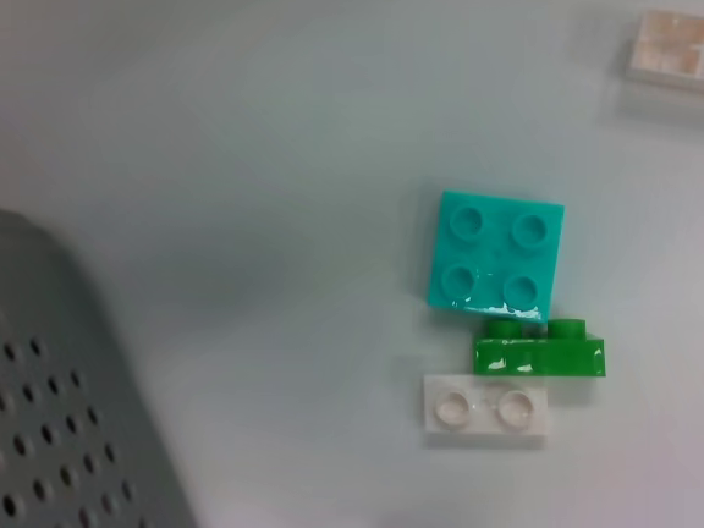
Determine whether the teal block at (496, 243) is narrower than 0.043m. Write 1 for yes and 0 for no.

1

